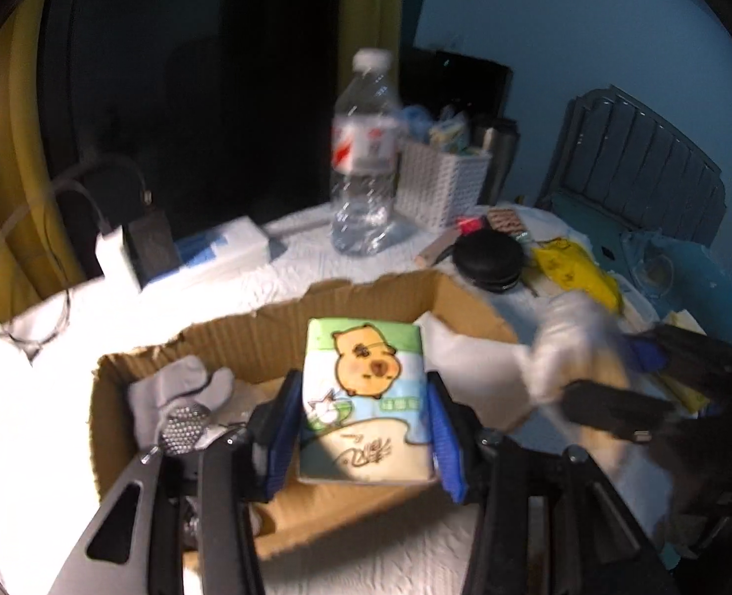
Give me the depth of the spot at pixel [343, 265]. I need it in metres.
About 0.333 metres.

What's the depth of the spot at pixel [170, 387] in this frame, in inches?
5.9 inches.

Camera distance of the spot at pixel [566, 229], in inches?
Close to 15.1 inches.

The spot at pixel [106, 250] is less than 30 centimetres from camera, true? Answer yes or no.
yes

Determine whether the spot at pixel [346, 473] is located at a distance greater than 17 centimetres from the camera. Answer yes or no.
no

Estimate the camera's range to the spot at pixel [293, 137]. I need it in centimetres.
I'd say 79.3 centimetres.

